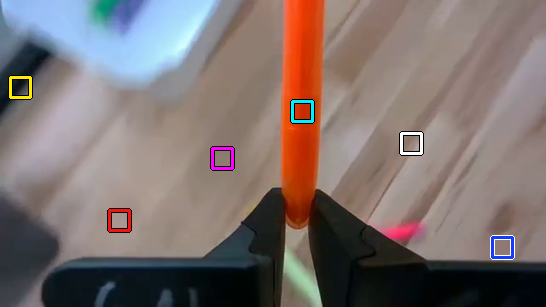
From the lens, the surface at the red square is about 268 mm away.
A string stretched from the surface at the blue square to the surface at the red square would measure 374 mm.
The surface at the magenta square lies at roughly 277 mm from the camera.
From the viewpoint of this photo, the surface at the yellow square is 282 mm away.
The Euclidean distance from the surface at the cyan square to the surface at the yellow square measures 341 mm.
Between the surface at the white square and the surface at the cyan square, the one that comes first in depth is the surface at the cyan square.
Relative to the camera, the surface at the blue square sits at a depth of 266 mm.
